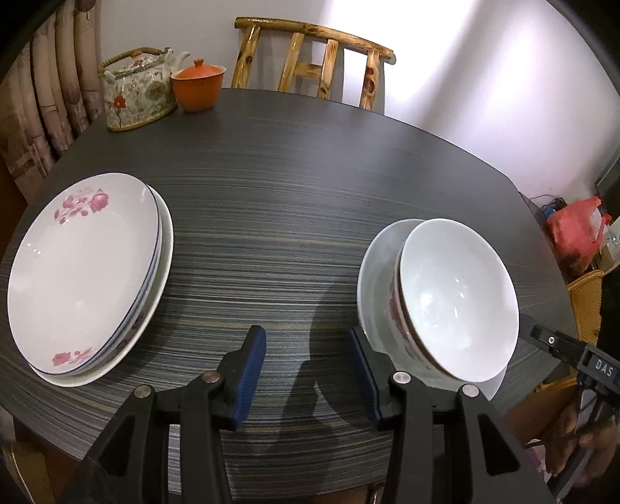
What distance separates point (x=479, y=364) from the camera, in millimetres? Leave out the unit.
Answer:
106
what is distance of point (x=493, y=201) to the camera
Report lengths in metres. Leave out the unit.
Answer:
0.396
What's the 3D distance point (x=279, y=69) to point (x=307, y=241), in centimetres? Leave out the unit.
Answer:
59.3
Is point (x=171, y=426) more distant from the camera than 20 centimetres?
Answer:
No.
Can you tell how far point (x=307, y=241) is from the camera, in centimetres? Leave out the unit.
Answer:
21.3
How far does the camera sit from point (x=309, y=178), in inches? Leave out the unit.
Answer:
10.2
